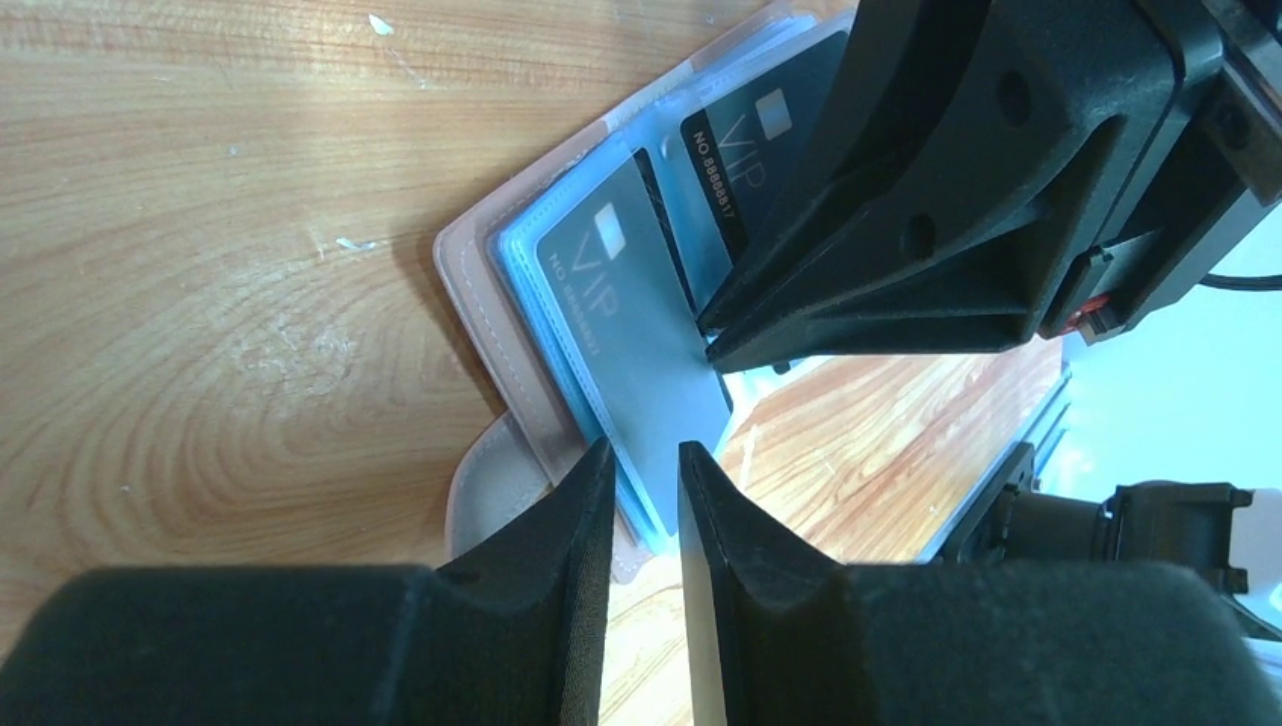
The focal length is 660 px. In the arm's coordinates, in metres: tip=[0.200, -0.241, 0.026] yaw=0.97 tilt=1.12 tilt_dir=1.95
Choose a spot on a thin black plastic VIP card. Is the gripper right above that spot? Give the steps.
Thin black plastic VIP card: at (746, 136)
Where the gripper would land: (586, 441)
Offset right in the image ≈ 0.035 m
Offset up in the image ≈ 0.080 m
Image right, in the arm's axes = (cos(yaw), sin(yaw)) = (cos(0.97), sin(0.97)) = (0.565, 0.825)
Image up, in the arm's axes = (-sin(yaw), cos(yaw)) = (-0.825, 0.565)
Move = offset right * image right + offset up * image up = 0.035 * (0.565, 0.825) + 0.080 * (-0.825, 0.565) = (-0.046, 0.074) m
New position = tip + move = (0.200, -0.241) + (-0.046, 0.074) = (0.154, -0.167) m
Distance to move = sqrt((-0.046)^2 + 0.074^2) = 0.087 m
Lined up (within 0.02 m)? 0.087 >= 0.02, so no
